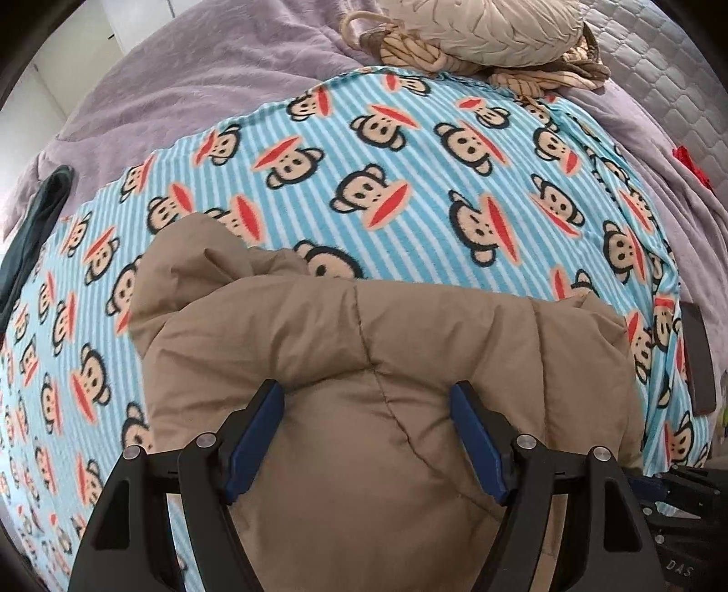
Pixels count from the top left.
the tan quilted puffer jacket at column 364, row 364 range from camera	5in.
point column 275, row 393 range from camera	4in.
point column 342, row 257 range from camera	9in.
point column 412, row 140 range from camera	11in.
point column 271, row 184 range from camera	11in.
